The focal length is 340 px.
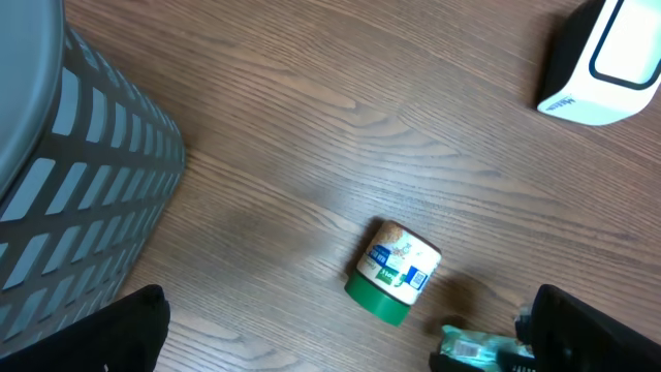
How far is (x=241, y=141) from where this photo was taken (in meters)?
0.362

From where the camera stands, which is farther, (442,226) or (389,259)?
(442,226)

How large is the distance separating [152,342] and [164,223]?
299mm

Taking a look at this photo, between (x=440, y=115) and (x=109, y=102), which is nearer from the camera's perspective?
(x=109, y=102)

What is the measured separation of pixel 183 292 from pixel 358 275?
189 millimetres

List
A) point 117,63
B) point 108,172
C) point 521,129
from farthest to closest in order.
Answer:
point 521,129 → point 117,63 → point 108,172

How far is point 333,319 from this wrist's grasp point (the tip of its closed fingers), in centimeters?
29.6

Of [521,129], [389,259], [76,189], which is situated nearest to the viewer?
[76,189]

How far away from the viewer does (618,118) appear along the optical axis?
36.1 cm

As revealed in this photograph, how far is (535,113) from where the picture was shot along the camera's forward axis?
1.290 feet

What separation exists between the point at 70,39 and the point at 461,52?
371mm

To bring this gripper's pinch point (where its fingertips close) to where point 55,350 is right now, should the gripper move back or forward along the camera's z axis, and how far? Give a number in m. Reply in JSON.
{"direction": "back", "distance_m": 0.038}

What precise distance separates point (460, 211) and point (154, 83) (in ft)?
1.195

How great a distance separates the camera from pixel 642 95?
0.333 meters

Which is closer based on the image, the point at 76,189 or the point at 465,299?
the point at 76,189

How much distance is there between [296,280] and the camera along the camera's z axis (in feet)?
1.200

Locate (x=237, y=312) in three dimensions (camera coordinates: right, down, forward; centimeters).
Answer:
(-10.2, 13.5, 36.0)

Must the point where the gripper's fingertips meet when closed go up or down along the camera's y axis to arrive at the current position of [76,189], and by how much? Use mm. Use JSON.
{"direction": "up", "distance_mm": 32}

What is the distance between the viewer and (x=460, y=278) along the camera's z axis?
38.3 cm

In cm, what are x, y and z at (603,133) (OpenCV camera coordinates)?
(32.8, -6.4, 40.1)

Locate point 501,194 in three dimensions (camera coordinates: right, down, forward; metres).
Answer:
(0.197, 0.009, 0.388)

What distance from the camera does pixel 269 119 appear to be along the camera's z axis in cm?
36.5

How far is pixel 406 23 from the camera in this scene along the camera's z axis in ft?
1.250

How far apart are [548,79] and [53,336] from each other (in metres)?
0.460

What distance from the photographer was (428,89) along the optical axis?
38.2 cm

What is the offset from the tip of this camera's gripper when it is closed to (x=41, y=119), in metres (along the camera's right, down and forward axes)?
(-0.076, -0.051, -0.008)

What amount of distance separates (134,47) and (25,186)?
292mm
